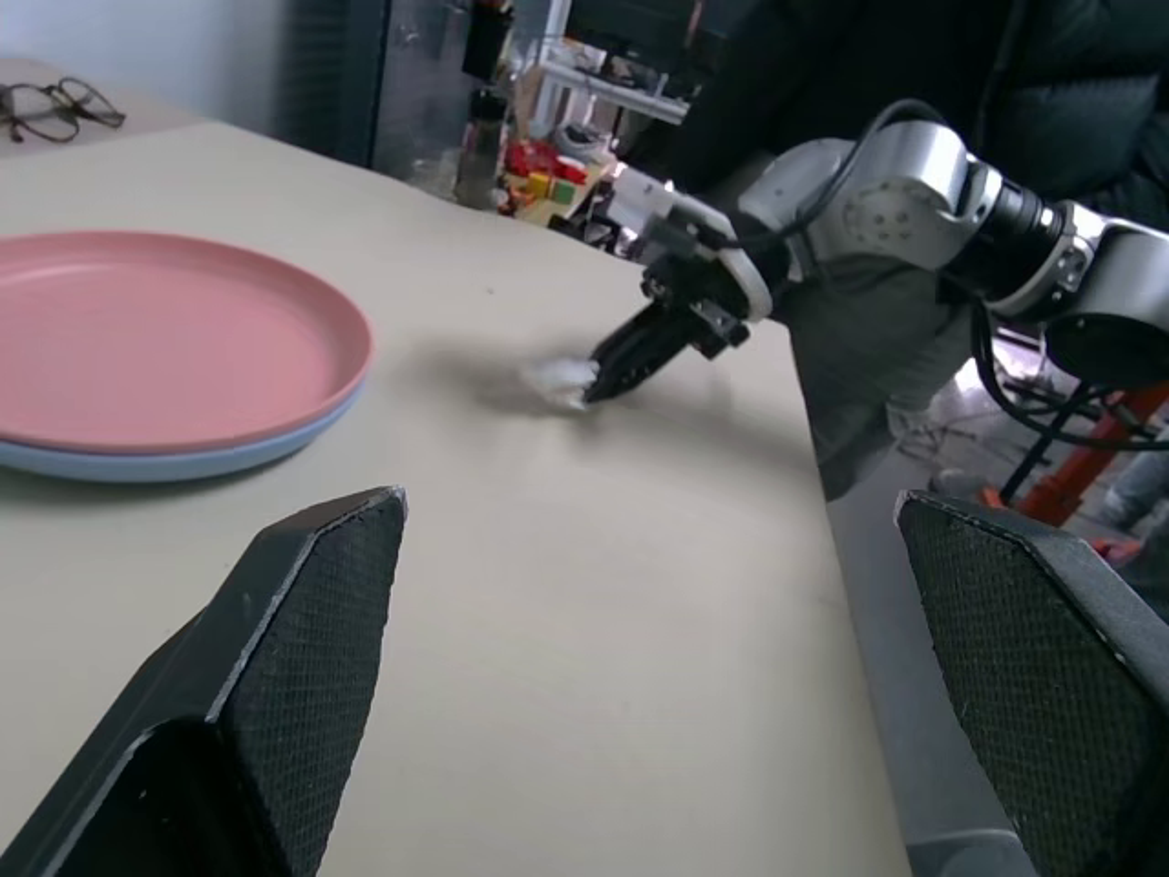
[request] Which way should the camera pan to push the light blue plate located at x=63, y=464 further from the centre of the view, left or right?
[reply] right
[request] Where should a text box go to avoid covering the light blue plate located at x=63, y=464, right or left?
[reply] right
